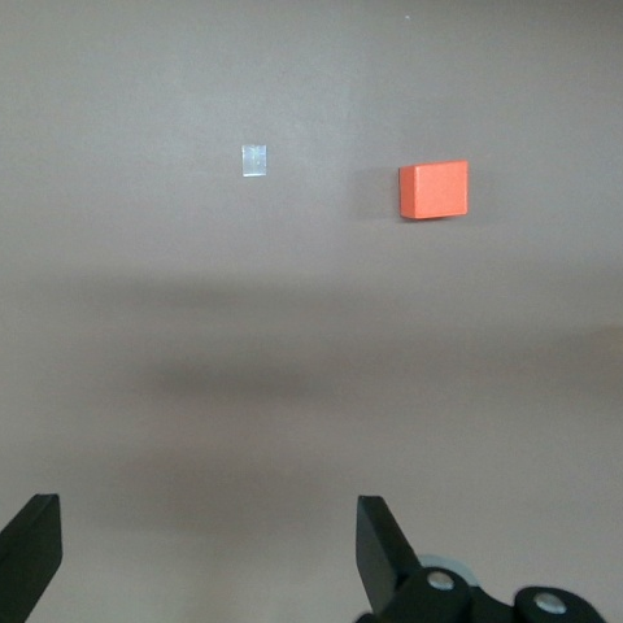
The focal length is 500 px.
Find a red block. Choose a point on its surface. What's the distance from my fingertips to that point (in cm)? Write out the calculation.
Where the fingertips would meet: at (210, 507), depth ≈ 16.4 cm
Red block: at (435, 187), depth ≈ 47.0 cm
Ahead = object depth − fingertip depth = 47.0 − 16.4 = 30.6 cm
Right of the fingertips ≈ 19.2 cm
Down from the fingertips ≈ -18.4 cm
Straight-line distance = √(ahead² + right² + down²) = √(30.6² + 19.2² + (-18.4)²) = 40.5 cm
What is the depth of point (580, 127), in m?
0.503
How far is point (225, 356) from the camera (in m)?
0.563
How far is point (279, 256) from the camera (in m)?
0.537
